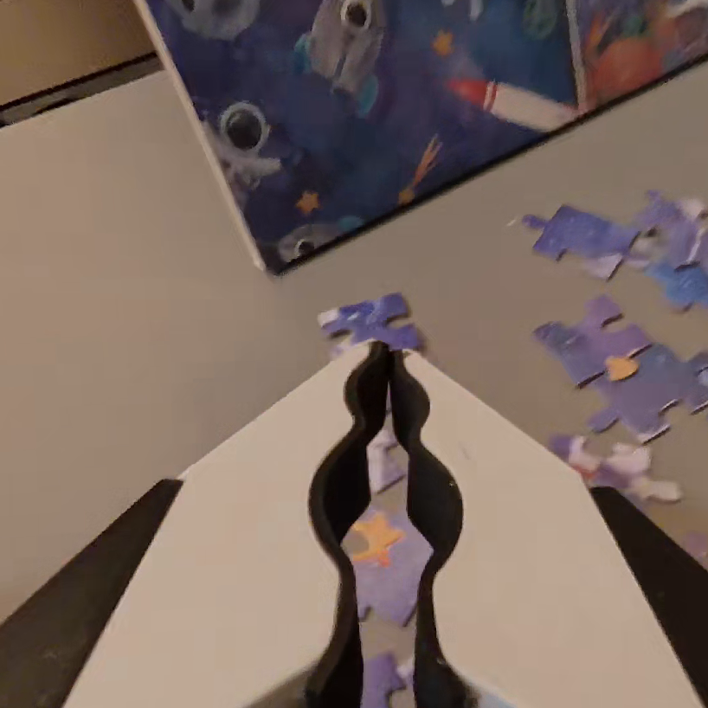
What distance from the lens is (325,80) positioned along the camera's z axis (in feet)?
0.825

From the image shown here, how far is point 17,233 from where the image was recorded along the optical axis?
1.007 ft

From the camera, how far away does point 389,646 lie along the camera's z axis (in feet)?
0.613

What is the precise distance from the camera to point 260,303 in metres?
0.267

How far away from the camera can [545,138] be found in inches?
11.80

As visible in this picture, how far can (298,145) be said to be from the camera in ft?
0.839

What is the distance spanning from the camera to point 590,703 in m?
0.063
